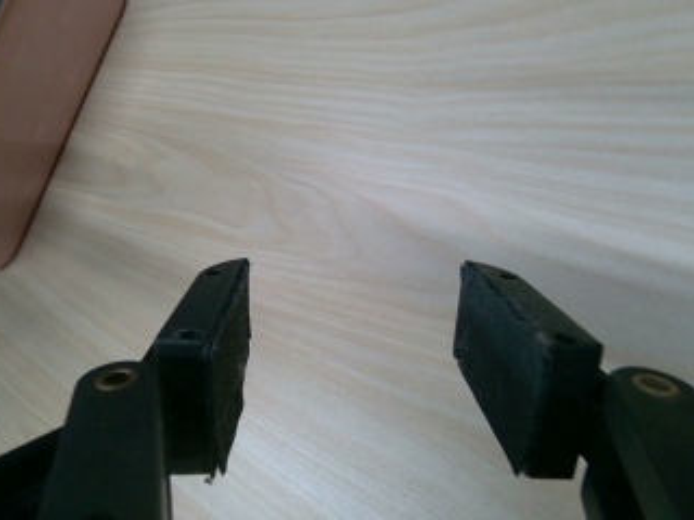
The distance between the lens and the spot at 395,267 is 7.5 in.
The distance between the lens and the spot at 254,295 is 8.7 in.
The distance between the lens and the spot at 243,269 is 4.0 in.
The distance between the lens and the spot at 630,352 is 5.9 in.
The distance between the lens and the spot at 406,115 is 8.2 in.
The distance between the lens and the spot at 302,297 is 8.2 in.
